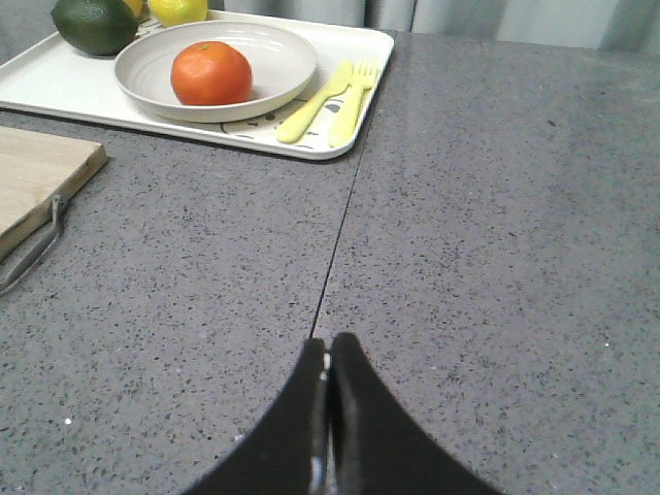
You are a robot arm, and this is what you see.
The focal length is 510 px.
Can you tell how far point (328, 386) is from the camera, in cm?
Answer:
9.0 cm.
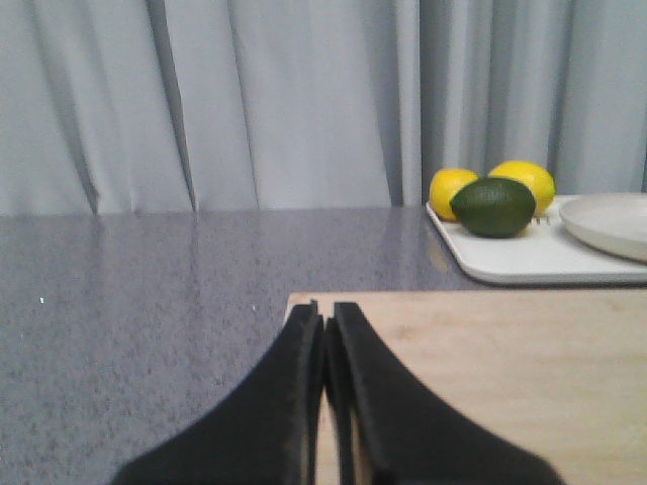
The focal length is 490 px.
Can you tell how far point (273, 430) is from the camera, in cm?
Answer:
6.7 cm.
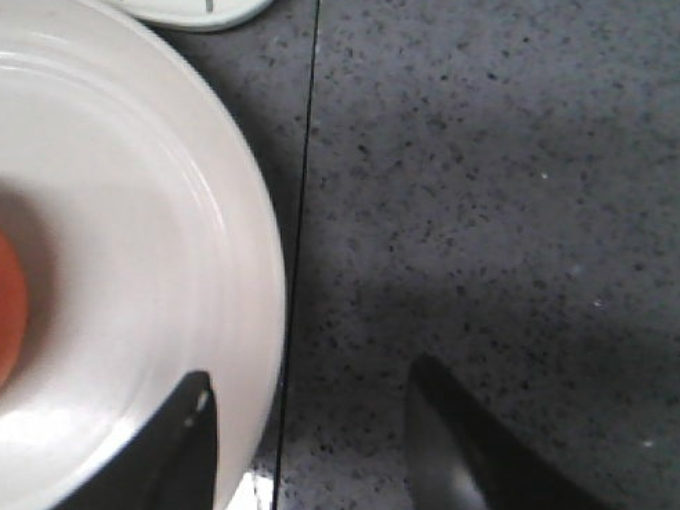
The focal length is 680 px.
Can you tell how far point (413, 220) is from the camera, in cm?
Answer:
22.3 cm.
